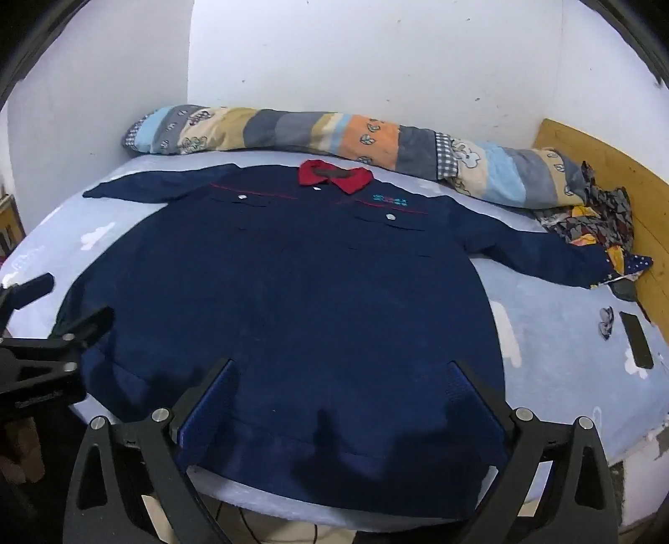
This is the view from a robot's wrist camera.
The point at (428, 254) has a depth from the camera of 13.1 inches.
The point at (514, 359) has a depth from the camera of 9.9 inches.
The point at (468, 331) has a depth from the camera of 9.1 inches.
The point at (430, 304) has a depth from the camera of 10.3 inches.
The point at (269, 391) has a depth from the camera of 6.7 inches.
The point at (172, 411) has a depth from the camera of 2.6 inches.
